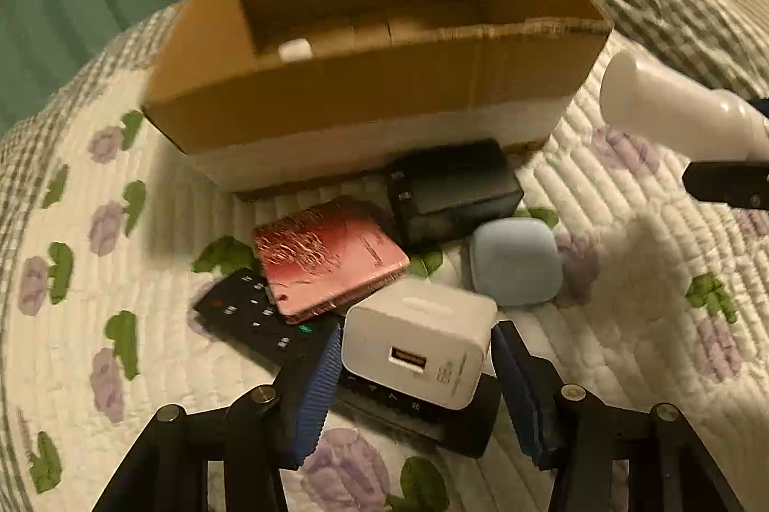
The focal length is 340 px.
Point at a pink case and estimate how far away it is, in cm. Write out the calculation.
Location: (324, 257)
Endpoints: (267, 279), (384, 232)
Size in the image = √((384 - 267)² + (279 - 232)²) = 126 px
Physical size ≈ 6.3 cm
Depth = focal length · physical size / size in the image = 340 · 6.3 / 126 = 17.0 cm
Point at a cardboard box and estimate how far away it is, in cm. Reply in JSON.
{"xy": [406, 71], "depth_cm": 11.7}
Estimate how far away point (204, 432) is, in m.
0.061
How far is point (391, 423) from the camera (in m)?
0.123
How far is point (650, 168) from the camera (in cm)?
17.9
